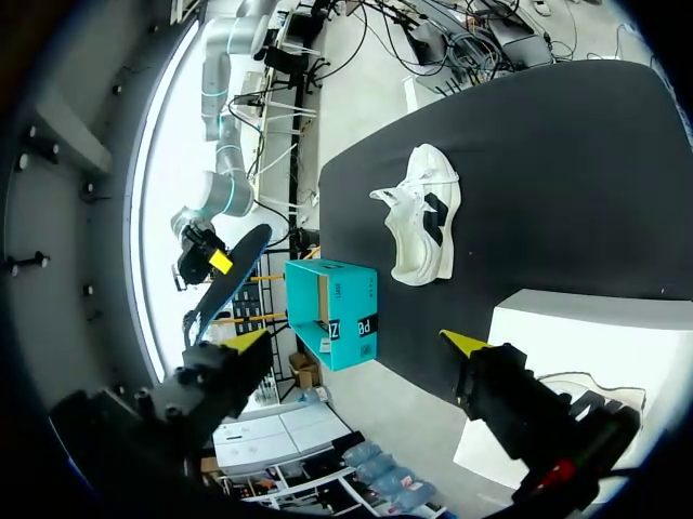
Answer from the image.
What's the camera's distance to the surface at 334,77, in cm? 238.1 cm.
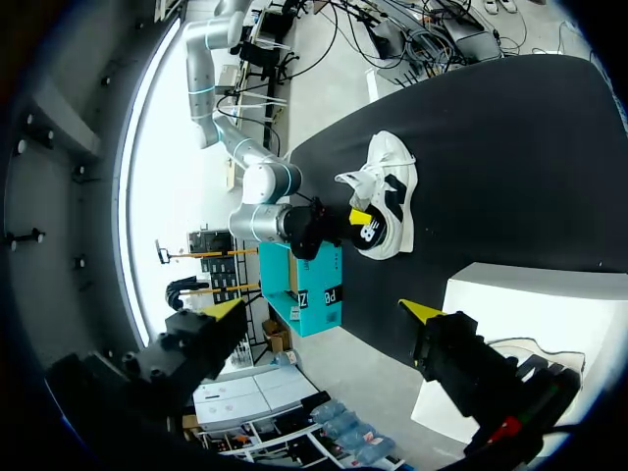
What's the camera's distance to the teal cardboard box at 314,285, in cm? 59.1 cm.
